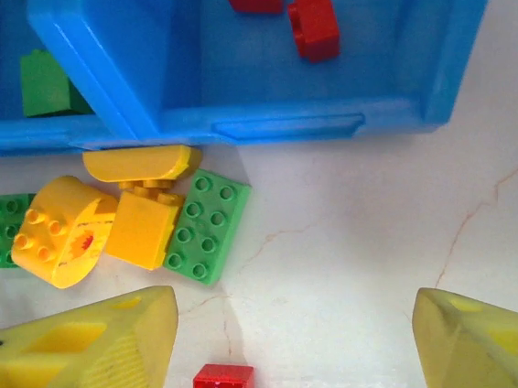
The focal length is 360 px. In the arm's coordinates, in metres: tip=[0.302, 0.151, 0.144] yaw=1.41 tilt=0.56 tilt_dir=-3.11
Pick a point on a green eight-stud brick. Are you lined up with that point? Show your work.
Green eight-stud brick: at (208, 226)
Where the gripper would land: (321, 248)
Offset right in the image: about -0.066 m
Offset up in the image: about 0.015 m
Image right, in the arm's axes = (cos(yaw), sin(yaw)) = (cos(1.41), sin(1.41)) = (0.160, 0.987)
Image up, in the arm's axes = (-sin(yaw), cos(yaw)) = (-0.987, 0.160)
Move = offset right * image right + offset up * image up = -0.066 * (0.160, 0.987) + 0.015 * (-0.987, 0.160) = (-0.025, -0.063) m
Goal = tip + move = (0.302, 0.151) + (-0.025, -0.063) = (0.277, 0.088) m
Distance to move = sqrt((-0.025)^2 + (-0.063)^2) = 0.068 m
Lined up (within 0.02 m)? 0.068 >= 0.02, so no
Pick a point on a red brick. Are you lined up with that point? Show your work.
Red brick: at (221, 382)
Where the gripper would land: (321, 248)
Offset right in the image: about -0.055 m
Offset up in the image: about -0.074 m
Image right, in the arm's axes = (cos(yaw), sin(yaw)) = (cos(1.41), sin(1.41)) = (0.160, 0.987)
Image up, in the arm's axes = (-sin(yaw), cos(yaw)) = (-0.987, 0.160)
Move = offset right * image right + offset up * image up = -0.055 * (0.160, 0.987) + (-0.074) * (-0.987, 0.160) = (0.064, -0.066) m
Goal = tip + move = (0.302, 0.151) + (0.064, -0.066) = (0.366, 0.085) m
Distance to move = sqrt(0.064^2 + (-0.066)^2) = 0.092 m
Lined up (within 0.02 m)? 0.092 >= 0.02, so no
